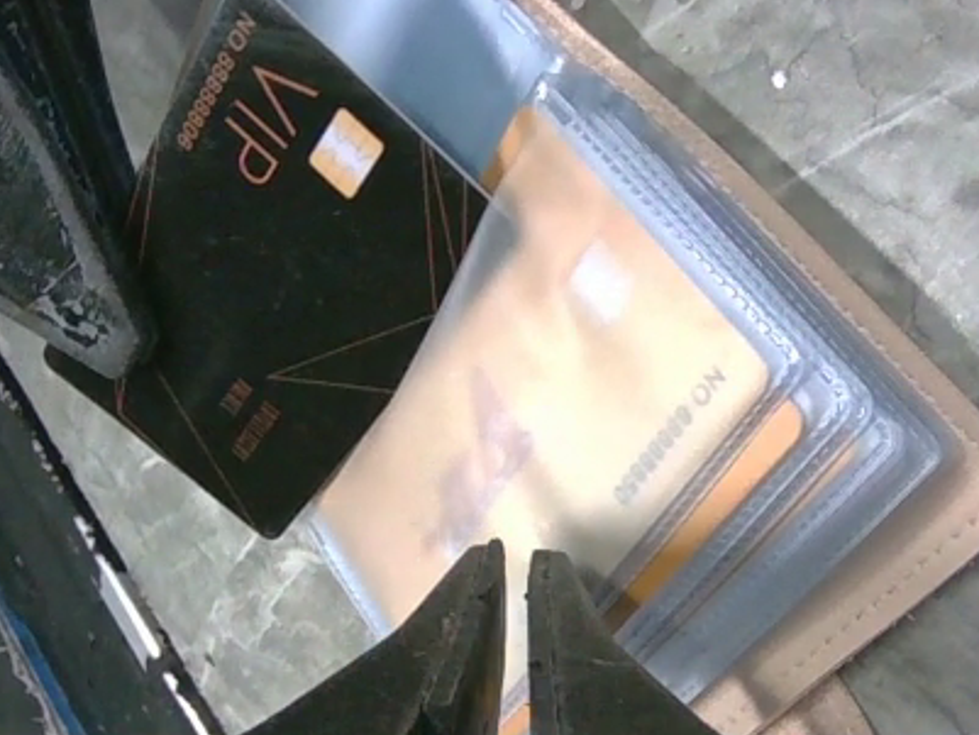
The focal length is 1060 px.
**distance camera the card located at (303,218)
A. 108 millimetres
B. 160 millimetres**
B

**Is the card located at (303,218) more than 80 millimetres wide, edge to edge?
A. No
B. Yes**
A

